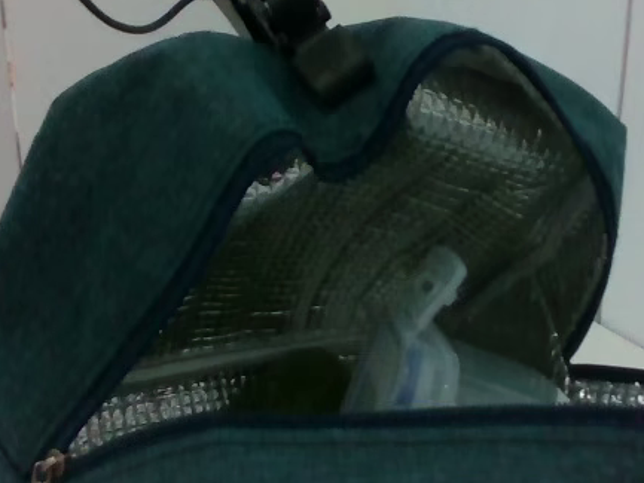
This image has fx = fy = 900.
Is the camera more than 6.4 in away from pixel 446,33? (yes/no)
yes
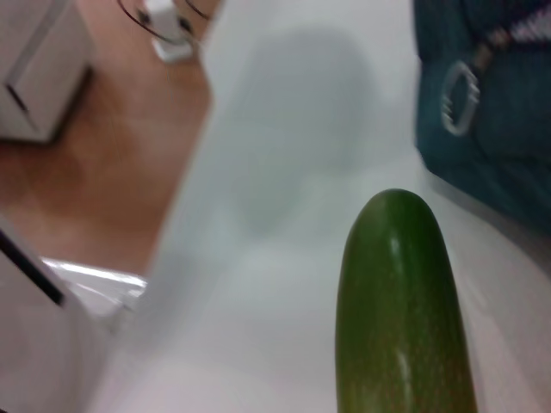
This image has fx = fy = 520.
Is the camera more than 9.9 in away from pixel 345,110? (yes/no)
yes
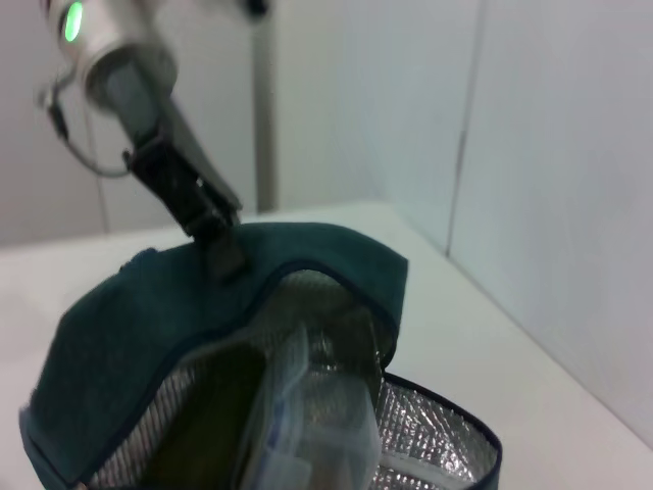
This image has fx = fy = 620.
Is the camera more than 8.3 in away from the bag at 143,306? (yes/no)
yes
